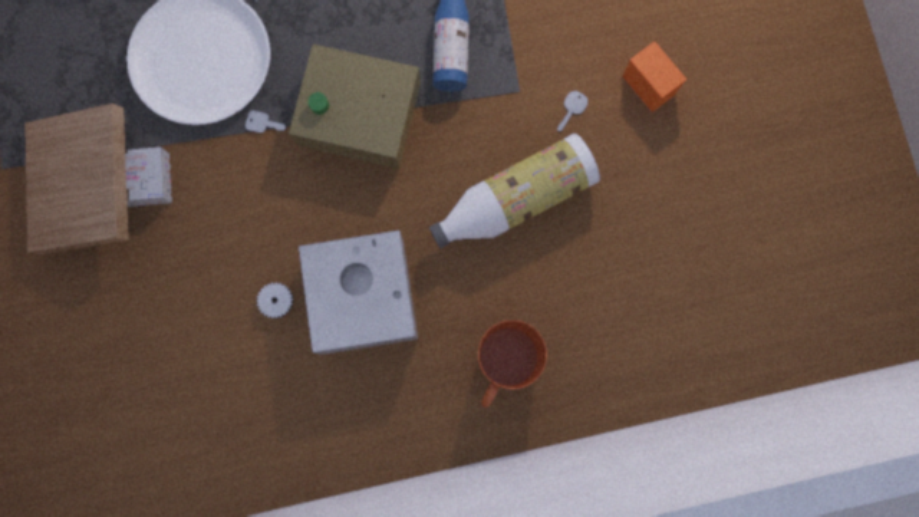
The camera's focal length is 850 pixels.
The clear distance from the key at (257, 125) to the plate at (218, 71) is 12 mm.
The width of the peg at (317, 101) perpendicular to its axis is 23 mm.
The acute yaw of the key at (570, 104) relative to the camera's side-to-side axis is 58 degrees.
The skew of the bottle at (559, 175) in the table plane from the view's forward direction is 63 degrees.
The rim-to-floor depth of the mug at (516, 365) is 81 mm.
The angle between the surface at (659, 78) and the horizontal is 1 degree.
